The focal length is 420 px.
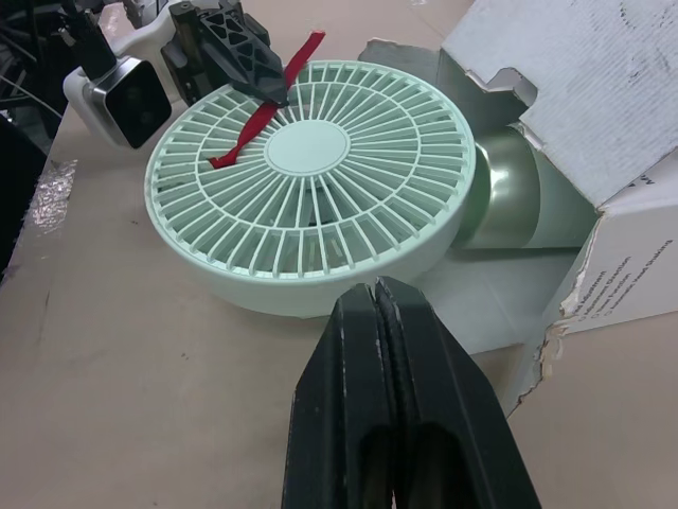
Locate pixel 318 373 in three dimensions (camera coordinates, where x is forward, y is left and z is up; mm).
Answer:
(66, 3, -18)

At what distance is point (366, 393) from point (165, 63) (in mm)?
251

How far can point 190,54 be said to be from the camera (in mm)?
229

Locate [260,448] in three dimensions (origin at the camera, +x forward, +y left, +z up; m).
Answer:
(0.165, 0.031, -0.074)

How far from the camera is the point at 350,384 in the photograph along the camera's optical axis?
61 millimetres

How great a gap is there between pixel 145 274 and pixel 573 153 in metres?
0.205

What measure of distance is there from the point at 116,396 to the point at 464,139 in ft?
0.584

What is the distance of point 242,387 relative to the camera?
181 mm

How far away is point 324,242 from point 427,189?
0.136ft

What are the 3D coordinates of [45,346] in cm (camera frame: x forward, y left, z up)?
(19.6, 13.8, -4.0)

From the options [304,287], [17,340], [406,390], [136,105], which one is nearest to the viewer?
[406,390]

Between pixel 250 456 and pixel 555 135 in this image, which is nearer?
pixel 555 135

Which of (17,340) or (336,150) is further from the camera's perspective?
(17,340)

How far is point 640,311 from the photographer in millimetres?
186

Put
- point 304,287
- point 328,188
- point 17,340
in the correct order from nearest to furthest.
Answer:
point 304,287 < point 328,188 < point 17,340

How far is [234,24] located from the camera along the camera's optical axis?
0.208 metres

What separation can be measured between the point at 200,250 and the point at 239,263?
0.015 metres

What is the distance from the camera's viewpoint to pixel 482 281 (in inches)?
8.32

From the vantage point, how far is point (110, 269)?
228 millimetres

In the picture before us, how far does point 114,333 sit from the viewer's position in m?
0.200

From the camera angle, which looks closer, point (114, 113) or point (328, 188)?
point (328, 188)

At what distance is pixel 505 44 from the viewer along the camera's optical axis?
0.553 feet

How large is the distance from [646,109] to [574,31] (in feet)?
0.148
